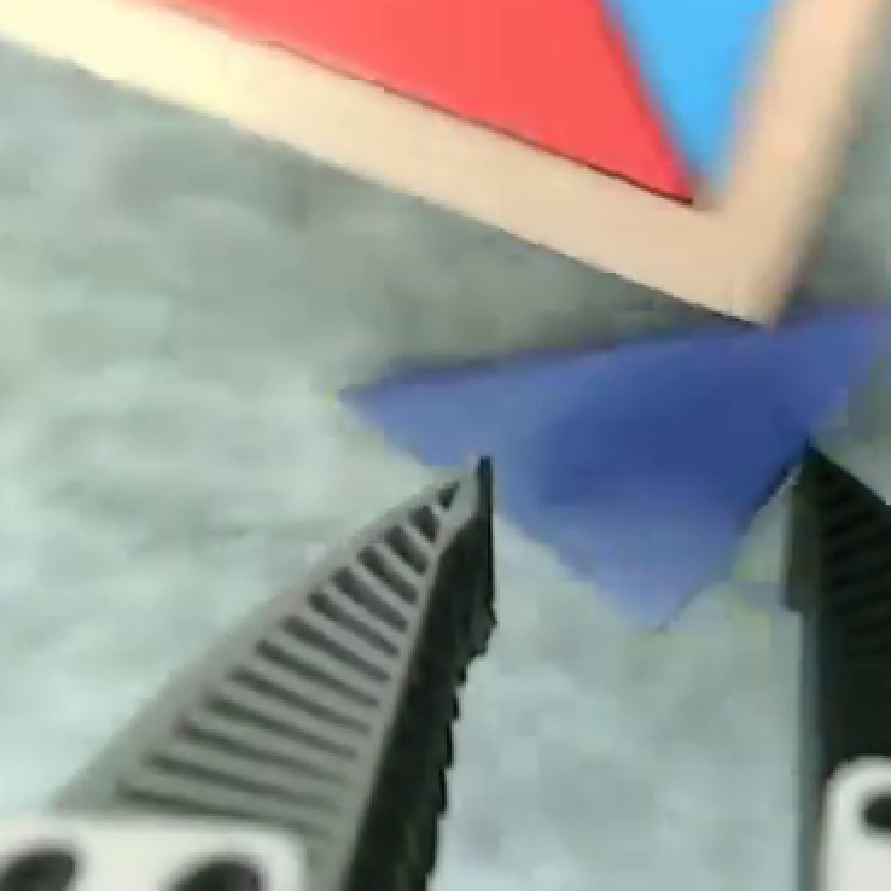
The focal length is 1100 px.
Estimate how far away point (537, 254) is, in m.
0.124
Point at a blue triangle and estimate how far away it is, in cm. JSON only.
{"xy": [641, 455], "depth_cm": 11.9}
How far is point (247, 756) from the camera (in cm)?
8.0
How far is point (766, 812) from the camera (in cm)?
14.1
